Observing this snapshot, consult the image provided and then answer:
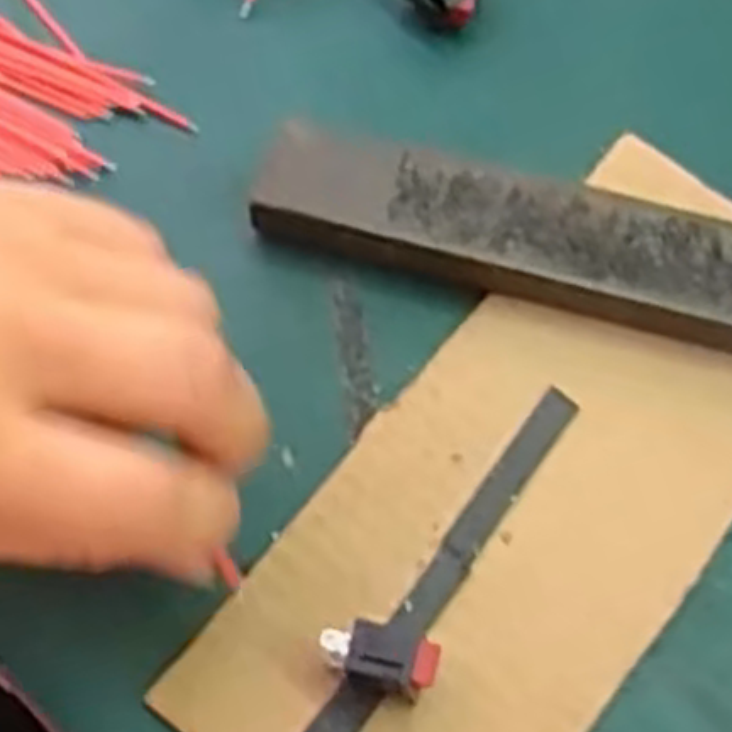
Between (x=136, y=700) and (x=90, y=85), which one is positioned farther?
(x=90, y=85)

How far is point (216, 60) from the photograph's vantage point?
0.35 m

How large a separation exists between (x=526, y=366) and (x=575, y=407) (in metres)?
0.02

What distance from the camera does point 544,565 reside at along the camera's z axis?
0.29 m

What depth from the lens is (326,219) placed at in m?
0.31

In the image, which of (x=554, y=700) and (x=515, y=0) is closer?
(x=554, y=700)

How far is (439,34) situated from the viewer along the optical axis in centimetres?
35.7

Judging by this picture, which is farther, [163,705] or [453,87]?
[453,87]

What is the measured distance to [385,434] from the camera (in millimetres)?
305

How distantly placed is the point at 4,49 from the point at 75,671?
17.3cm

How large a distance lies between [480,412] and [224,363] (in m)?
0.09

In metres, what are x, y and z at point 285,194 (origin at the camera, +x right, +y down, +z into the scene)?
(-0.020, -0.043, 0.312)

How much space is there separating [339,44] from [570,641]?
0.585 feet

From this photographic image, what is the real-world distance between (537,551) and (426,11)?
157mm

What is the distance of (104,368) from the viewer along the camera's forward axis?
228mm

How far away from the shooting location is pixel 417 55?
354mm

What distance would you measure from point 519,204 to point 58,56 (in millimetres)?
133

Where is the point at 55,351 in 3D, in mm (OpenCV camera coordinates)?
(-57, -2, 225)

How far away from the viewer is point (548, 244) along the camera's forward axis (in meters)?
0.31

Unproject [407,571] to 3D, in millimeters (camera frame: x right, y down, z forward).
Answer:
(10, 49, 290)

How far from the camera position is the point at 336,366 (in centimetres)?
31.4
